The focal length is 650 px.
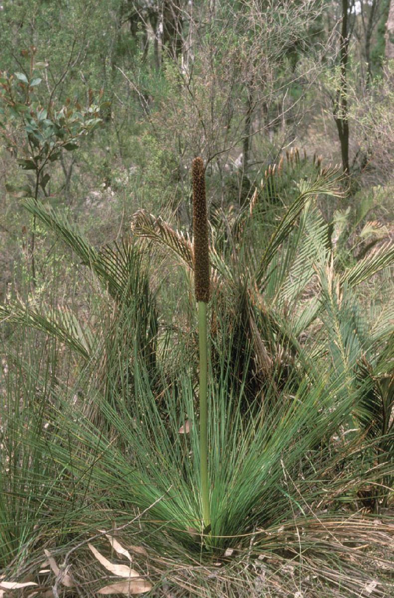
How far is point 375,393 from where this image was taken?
2449 millimetres

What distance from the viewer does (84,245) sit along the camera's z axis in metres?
2.92

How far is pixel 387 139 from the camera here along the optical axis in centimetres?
709

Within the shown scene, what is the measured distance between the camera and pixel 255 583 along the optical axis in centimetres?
165

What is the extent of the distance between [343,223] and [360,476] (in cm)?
454

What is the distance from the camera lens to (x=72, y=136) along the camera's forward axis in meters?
4.43

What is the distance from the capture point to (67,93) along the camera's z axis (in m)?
7.51

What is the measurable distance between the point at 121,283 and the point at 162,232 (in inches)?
17.0

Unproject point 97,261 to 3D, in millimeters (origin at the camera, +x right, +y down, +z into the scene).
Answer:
(-429, -163, 2797)

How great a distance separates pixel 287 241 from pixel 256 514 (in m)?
2.06

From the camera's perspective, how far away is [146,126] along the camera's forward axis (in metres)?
7.34

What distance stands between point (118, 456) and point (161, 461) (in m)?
0.19

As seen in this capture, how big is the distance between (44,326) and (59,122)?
223 centimetres

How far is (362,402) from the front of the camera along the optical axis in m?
2.49

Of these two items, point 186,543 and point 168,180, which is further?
point 168,180

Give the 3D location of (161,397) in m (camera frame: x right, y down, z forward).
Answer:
(-0.14, 0.39, 2.57)

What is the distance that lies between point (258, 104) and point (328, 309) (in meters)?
4.25

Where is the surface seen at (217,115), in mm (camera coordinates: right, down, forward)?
(204, -1789, 6293)

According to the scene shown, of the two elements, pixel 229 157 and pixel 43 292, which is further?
pixel 229 157

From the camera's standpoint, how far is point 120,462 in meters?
2.03

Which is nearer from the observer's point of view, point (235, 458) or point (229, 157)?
point (235, 458)

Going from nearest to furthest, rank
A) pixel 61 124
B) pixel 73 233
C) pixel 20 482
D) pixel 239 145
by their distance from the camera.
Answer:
pixel 20 482 → pixel 73 233 → pixel 61 124 → pixel 239 145

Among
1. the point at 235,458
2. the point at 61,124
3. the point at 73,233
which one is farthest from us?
the point at 61,124
